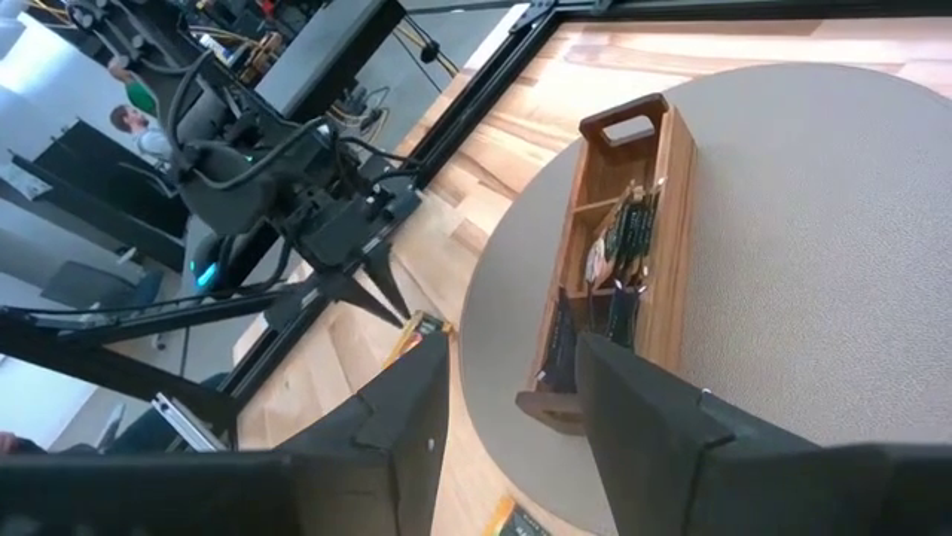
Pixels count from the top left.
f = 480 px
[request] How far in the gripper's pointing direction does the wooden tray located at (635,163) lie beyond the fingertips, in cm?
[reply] Around 32.0 centimetres
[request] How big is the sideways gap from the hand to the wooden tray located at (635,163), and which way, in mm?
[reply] Right by 129 millimetres
